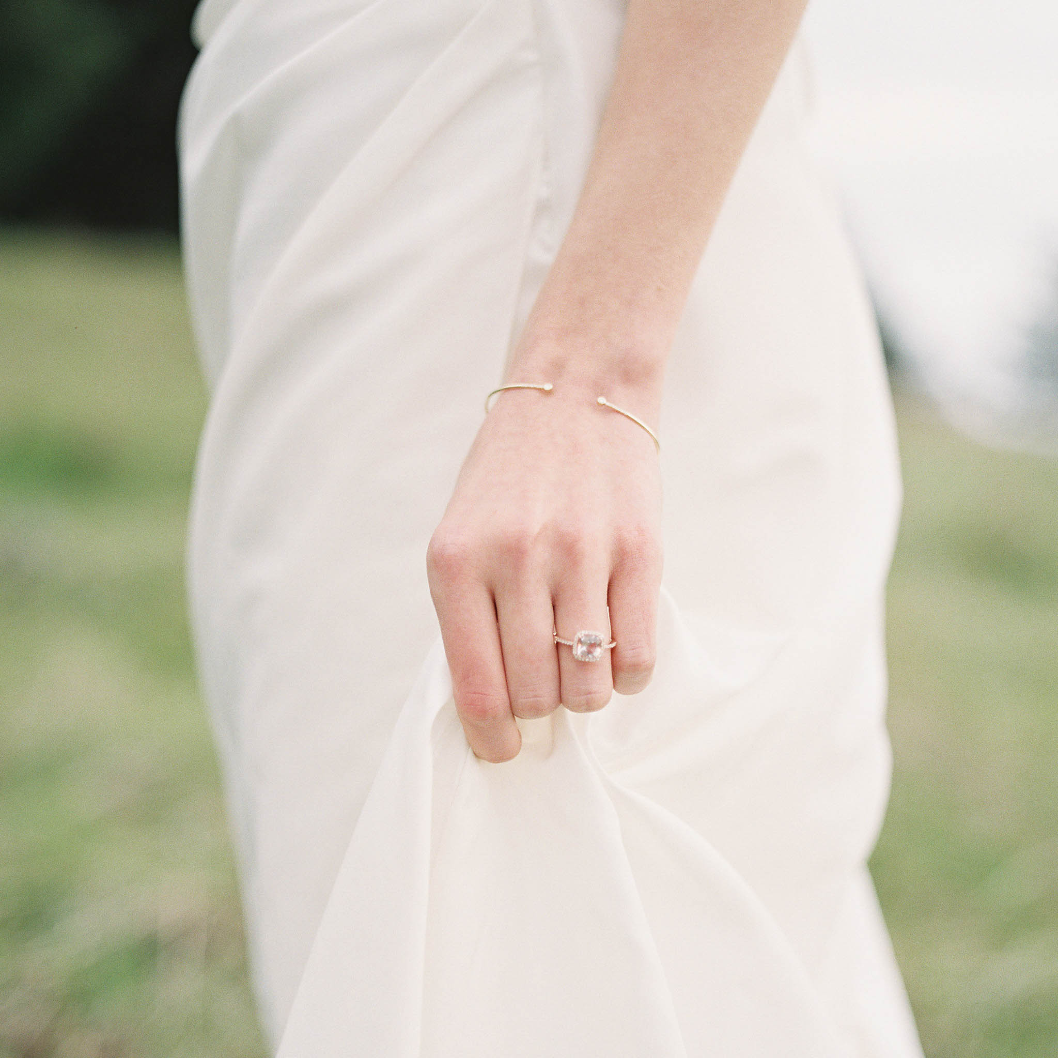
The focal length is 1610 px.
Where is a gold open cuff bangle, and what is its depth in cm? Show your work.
Location: (550, 386)
Endpoints: (497, 386), (656, 435)
Span in the image = √((656 − 497)² + (435 − 386)²) = 166 px
Physical span ≈ 5.6 cm
Distance = focal length × physical span ÷ span in the image = 1610 × 5.6 ÷ 166 = 54.3 cm
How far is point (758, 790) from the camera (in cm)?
59.5
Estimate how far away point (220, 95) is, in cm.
69.7
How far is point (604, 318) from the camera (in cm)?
55.3
